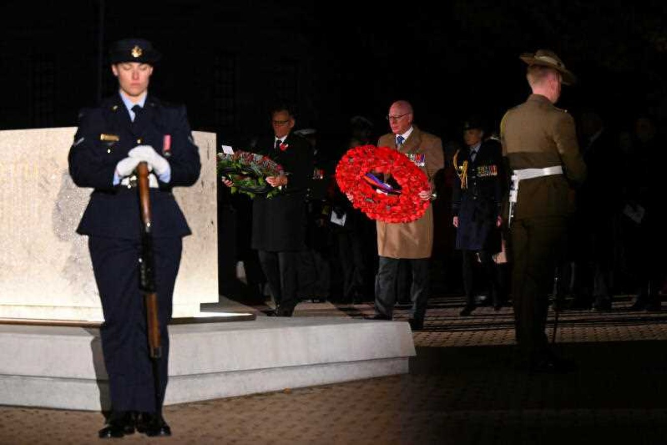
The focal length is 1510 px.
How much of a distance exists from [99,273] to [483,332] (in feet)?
22.7

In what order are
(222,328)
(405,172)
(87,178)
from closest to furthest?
(87,178) → (222,328) → (405,172)

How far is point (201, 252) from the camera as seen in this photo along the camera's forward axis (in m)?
11.1

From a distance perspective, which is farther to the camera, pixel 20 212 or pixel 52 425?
pixel 20 212

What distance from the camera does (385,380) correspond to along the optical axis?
424 inches

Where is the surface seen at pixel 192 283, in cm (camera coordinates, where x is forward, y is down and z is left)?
(1109, 45, 103)

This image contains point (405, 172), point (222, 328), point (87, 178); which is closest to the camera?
point (87, 178)

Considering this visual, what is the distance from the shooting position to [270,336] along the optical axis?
1012 centimetres

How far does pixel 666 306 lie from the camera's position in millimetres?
18641

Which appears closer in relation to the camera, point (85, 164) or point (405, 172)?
point (85, 164)

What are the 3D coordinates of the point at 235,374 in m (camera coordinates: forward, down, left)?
(9.89, 0.99, 0.64)

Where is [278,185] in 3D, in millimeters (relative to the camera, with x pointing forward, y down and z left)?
(14688, -358, 538)

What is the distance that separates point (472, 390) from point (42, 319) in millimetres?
3075

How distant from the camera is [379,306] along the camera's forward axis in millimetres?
14477

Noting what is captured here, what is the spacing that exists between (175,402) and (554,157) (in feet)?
11.4

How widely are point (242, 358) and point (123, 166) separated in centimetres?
225

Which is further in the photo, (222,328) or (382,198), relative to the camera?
(382,198)

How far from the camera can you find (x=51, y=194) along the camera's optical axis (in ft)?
34.7

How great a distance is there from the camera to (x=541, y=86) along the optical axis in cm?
1129

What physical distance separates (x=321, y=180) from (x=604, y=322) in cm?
398

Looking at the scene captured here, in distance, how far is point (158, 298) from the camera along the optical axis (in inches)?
324

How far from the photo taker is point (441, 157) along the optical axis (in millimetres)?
14453

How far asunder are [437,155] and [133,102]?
6.41 metres
